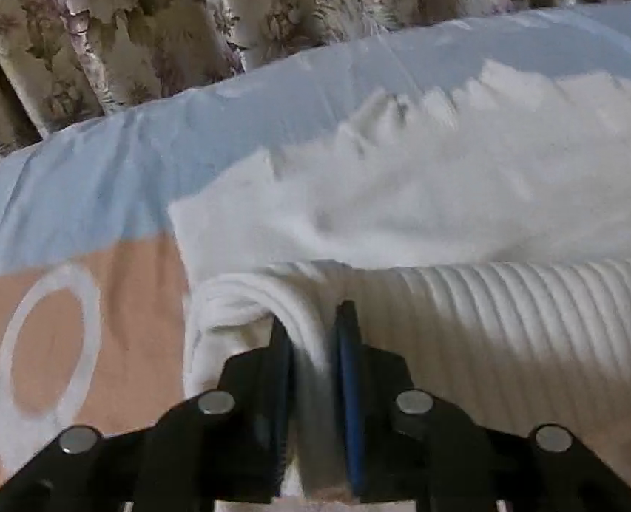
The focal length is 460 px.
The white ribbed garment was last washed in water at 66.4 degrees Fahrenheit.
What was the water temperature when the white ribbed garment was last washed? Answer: The water was at 66.4 degrees Fahrenheit.
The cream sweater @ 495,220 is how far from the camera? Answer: 25.6 centimetres.
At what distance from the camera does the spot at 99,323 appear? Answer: 28.7 centimetres.
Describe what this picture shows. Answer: A black two-fingered gripper pinches a ribbed white garment lying on a blue and orange cloth, with a floral curtain behind it.
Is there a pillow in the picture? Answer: No, there is no pillow in view.
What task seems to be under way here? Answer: The gripper seems to be folding a white garment.
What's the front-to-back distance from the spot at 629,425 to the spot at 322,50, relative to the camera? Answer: 37.1 centimetres.
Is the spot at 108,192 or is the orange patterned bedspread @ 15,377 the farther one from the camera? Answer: The spot at 108,192.
